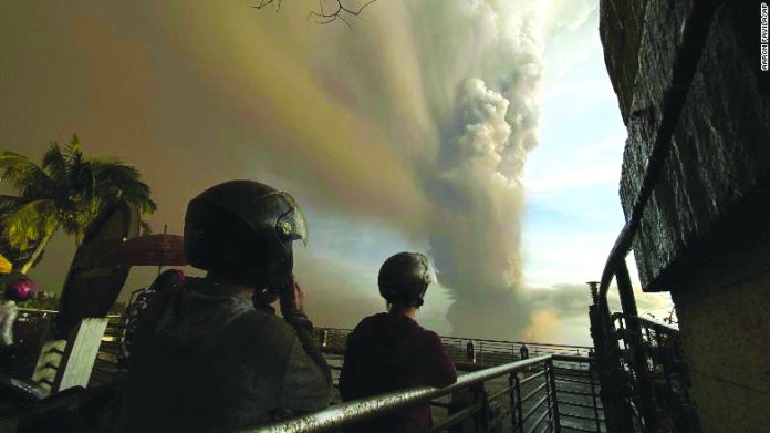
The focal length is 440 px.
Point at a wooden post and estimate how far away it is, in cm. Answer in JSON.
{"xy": [80, 354], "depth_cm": 424.6}
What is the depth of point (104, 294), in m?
4.243
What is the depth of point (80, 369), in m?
4.275
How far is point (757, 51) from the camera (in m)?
1.047
